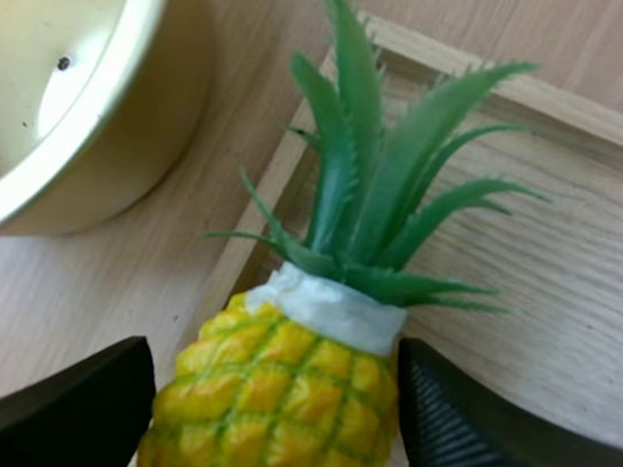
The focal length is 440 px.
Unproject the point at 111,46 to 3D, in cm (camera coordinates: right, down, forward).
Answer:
(-4.3, -4.0, 9.5)

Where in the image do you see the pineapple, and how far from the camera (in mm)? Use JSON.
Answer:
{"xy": [271, 416], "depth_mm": 84}

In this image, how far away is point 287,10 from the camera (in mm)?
167

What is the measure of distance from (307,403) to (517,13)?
146 millimetres

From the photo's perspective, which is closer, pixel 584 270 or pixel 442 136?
pixel 442 136

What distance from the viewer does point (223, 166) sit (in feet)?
0.54

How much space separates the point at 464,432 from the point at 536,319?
2.83 inches

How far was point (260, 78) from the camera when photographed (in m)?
0.17

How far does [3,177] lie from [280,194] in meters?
0.07

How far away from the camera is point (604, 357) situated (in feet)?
0.41

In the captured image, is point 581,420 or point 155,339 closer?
point 581,420

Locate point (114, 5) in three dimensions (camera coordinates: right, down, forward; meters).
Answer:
(-0.079, -0.092, 0.178)

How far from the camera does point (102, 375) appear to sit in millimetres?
92

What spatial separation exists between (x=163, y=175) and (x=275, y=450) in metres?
0.11

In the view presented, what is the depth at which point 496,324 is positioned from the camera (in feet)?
0.43

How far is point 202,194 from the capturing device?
6.50 inches

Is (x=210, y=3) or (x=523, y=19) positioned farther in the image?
(x=210, y=3)

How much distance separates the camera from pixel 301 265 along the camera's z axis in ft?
0.34
